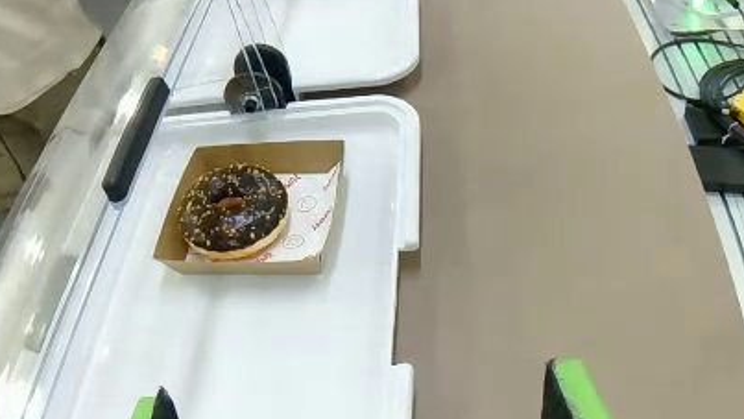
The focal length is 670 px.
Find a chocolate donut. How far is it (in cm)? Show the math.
Position in the image: (233, 207)
Opposite edges: (180, 212), (285, 212)
Apparent size = 285 - 180 = 105 px
Actual size ~ 8.9 cm
Depth = focal length * actual size / apparent size = 670 * 8.9 / 105 = 56.8 cm
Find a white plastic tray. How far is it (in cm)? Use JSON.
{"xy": [348, 30], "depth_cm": 73.5}
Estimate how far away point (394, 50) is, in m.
0.679
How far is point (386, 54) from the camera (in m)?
0.679
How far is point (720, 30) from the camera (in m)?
0.818
